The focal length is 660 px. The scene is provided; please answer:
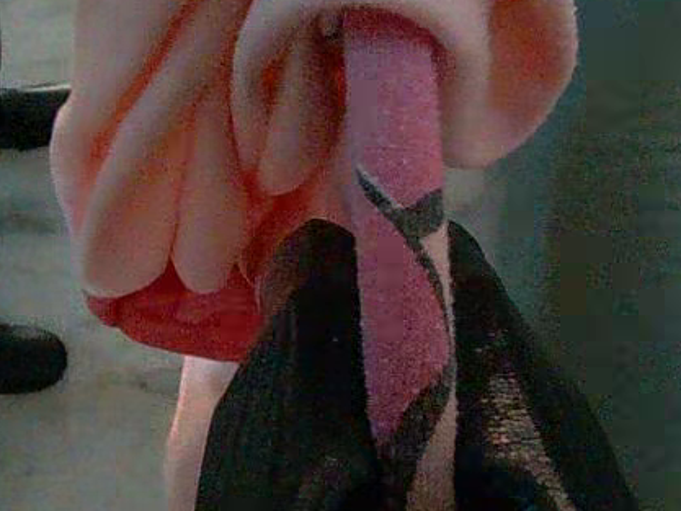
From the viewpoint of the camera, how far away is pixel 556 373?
6.4cm

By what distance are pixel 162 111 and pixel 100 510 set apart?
68.7 centimetres

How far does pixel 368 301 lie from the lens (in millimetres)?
62

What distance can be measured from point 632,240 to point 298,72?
42.3 centimetres

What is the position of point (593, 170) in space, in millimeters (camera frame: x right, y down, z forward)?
(188, -63, 490)

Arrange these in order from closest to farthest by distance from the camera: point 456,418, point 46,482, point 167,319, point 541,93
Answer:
point 456,418
point 541,93
point 167,319
point 46,482

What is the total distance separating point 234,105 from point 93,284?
0.053 meters

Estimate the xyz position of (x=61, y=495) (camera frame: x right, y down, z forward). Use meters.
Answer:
(-0.284, 0.243, 0.677)

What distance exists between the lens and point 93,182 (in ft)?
0.363

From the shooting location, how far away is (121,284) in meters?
0.123

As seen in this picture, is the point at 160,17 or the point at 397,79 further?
the point at 160,17

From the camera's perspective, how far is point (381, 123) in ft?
0.208

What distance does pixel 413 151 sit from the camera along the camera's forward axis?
0.207ft

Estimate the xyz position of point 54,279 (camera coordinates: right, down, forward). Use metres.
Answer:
(-0.308, 0.026, 0.701)

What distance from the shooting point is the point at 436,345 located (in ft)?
0.199

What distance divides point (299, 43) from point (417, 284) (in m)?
0.034

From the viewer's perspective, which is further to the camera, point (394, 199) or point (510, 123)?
point (510, 123)

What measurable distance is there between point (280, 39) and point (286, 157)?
2.0 cm

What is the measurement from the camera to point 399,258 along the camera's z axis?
0.061 metres

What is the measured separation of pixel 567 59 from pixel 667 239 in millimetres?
401

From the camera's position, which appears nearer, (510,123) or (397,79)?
(397,79)

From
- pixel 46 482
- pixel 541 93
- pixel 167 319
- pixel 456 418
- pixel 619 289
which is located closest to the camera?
pixel 456 418

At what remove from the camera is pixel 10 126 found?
683 mm
